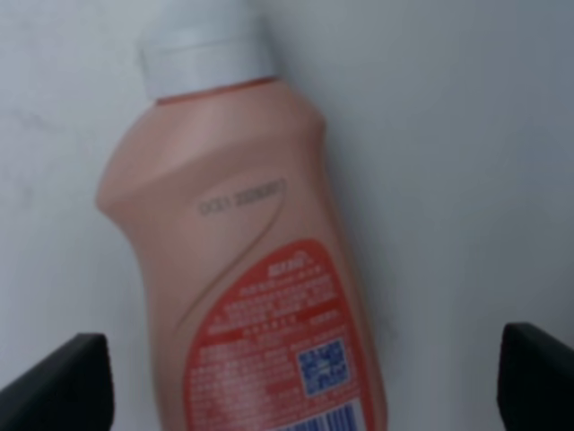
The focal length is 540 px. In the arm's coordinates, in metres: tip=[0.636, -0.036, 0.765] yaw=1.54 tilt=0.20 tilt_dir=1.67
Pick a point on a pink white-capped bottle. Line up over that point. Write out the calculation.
Pink white-capped bottle: at (243, 270)
Where the gripper would land: (306, 357)
Offset right in the picture ≈ -0.013 m
Offset up in the picture ≈ 0.022 m
Picture right, in the arm's axes = (cos(yaw), sin(yaw)) = (cos(1.54), sin(1.54)) = (0.031, 1.000)
Picture up, in the arm's axes = (-sin(yaw), cos(yaw)) = (-1.000, 0.031)
Move = offset right · picture right + offset up · picture up = -0.013 · (0.031, 1.000) + 0.022 · (-1.000, 0.031) = (-0.022, -0.012) m
New position = tip + move = (0.636, -0.036) + (-0.022, -0.012) = (0.614, -0.048) m
Distance to move = √((-0.022)² + (-0.012)²) = 0.025 m
Lined up already (within 0.02 m)? 0.025 ≥ 0.02, so no
